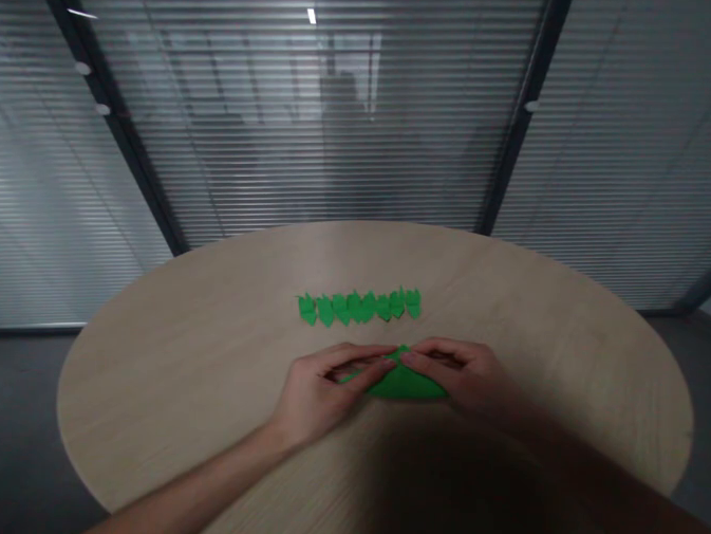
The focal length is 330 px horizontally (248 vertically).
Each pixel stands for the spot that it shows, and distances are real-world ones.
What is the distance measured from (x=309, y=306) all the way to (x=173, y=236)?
2.915ft

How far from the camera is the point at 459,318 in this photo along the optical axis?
507 mm

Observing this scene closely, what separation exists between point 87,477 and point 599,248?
1658 millimetres

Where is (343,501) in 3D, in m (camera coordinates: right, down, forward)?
(-0.010, 0.265, 0.262)

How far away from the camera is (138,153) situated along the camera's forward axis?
3.281 ft

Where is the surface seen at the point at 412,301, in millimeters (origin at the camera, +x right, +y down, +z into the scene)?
(91, 74, 529)

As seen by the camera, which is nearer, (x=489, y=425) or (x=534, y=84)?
(x=489, y=425)

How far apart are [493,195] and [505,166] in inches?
4.67

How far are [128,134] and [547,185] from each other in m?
1.289

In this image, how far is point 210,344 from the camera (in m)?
0.441

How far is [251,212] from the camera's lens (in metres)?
1.730

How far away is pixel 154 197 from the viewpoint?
1.064 metres

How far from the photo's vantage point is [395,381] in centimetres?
30.5

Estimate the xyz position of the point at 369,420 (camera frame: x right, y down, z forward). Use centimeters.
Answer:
(1.5, 21.2, 32.8)

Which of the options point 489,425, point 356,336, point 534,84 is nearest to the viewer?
point 489,425

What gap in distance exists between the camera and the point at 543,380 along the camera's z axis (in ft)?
1.291

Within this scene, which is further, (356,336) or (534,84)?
(534,84)

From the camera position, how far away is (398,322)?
0.498 m

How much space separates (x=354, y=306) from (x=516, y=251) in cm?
44.9

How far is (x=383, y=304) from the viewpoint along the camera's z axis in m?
0.521

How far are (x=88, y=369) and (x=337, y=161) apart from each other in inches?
75.87

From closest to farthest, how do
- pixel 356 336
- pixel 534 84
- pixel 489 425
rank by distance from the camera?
pixel 489 425
pixel 356 336
pixel 534 84
